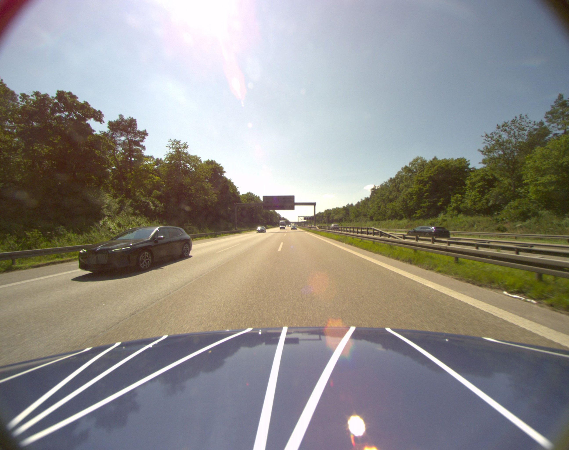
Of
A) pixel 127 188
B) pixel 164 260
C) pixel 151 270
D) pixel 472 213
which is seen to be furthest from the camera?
pixel 127 188

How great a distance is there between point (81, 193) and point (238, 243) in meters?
15.6

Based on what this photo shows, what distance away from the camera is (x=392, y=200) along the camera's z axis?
66.3m

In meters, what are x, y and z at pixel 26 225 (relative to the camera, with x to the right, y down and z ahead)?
(-16.82, -0.11, 12.99)

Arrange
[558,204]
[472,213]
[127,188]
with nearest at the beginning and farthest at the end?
1. [558,204]
2. [472,213]
3. [127,188]

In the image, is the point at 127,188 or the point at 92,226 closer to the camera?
the point at 92,226

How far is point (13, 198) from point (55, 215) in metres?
2.42

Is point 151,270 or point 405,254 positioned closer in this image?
point 151,270

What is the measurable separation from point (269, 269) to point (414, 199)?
5263cm

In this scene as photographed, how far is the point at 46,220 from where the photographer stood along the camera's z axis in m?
14.9

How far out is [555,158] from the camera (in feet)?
75.1

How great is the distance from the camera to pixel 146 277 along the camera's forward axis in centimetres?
696

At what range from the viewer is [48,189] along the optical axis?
50.9 ft

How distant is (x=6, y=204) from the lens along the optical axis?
42.8 feet

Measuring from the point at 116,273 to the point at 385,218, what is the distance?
236 ft

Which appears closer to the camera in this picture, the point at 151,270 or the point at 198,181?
the point at 151,270

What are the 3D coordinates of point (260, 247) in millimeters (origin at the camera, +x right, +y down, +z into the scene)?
(-1876, 1542, 14969)

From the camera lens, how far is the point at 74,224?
16846 millimetres

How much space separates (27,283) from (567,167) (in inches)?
1758

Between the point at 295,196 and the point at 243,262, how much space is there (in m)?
40.8

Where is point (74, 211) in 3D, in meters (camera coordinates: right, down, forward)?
(-18.24, -1.34, 17.25)

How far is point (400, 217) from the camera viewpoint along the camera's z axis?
186ft

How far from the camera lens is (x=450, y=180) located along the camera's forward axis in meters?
40.5
